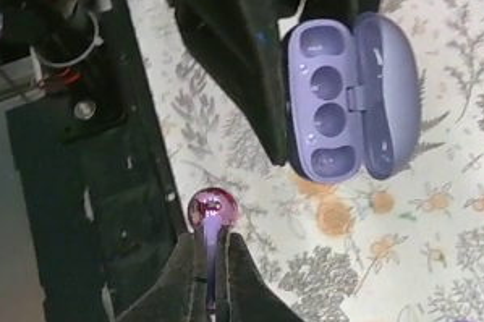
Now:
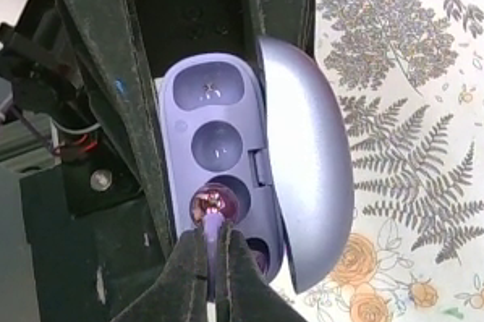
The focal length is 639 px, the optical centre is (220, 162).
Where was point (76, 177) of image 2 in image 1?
[60, 107]
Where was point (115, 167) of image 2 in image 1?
[98, 97]
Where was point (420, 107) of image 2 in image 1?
hidden
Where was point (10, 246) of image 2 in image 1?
out of view
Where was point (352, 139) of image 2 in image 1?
hidden
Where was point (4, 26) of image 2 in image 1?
out of view
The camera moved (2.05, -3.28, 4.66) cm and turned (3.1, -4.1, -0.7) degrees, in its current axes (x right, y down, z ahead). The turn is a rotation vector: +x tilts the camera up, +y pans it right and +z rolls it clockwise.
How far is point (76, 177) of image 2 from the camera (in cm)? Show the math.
Match in image 1: (60, 107)
Lens distortion: small
Without the rotation = (60, 107) rotated by (-3.1, 4.1, 0.7) degrees = (109, 141)
Parallax in y = 141 − 177 = -36 px
Pixels from centre = 141 − 162 = -21 px
Depth = (focal length × move down − pixels from centre × move ahead) / parallax = (639 × (-3.28) − (-21) × 4.66) / (-36) = (-2095.92 − (-97.86)) / (-36) = -1998.06 / (-36) = 55.5 cm
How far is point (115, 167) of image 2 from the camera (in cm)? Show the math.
Match in image 1: (98, 97)
Lens distortion: small
Without the rotation = (98, 97) rotated by (-3.1, 4.1, 0.7) degrees = (146, 131)
Parallax in y = 131 − 167 = -36 px
Pixels from centre = 131 − 162 = -31 px
Depth = (focal length × move down − pixels from centre × move ahead) / parallax = (639 × (-3.28) − (-31) × 4.66) / (-36) = (-2095.92 − (-144.46)) / (-36) = -1951.46 / (-36) = 54.2 cm
